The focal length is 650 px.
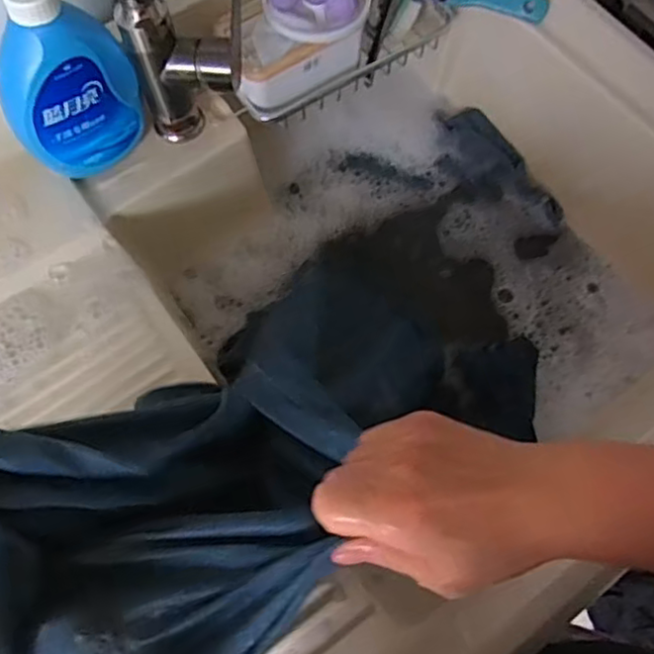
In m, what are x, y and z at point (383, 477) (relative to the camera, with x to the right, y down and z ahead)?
(0.027, 0.071, 0.311)

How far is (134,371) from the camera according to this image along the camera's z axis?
527 mm

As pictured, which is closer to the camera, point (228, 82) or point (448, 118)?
point (228, 82)

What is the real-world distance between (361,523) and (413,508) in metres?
0.027

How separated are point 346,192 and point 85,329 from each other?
0.325 m

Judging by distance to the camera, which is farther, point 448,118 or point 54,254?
point 448,118

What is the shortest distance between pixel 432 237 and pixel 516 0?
0.240 m

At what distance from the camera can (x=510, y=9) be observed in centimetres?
61.4

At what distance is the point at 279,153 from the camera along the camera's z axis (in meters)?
0.713

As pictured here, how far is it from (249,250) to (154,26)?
255 millimetres

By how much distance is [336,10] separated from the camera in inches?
21.83

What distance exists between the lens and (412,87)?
74.4 centimetres

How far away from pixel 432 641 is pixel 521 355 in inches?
9.91

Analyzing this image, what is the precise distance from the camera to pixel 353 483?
314 mm

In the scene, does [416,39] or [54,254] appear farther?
[416,39]

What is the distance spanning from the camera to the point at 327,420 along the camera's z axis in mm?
421

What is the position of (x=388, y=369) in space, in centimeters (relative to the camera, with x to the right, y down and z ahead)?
(5.3, 3.7, 56.7)

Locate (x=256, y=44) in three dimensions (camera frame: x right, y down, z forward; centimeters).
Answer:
(-6.1, -24.5, 56.1)

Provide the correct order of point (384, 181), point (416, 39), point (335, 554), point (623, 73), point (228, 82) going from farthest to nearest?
point (384, 181)
point (416, 39)
point (623, 73)
point (228, 82)
point (335, 554)

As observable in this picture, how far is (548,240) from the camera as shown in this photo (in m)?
0.704

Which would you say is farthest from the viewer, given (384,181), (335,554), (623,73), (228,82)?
(384,181)

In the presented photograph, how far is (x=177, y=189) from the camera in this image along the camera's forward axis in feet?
1.950

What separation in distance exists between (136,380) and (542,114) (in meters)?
0.469
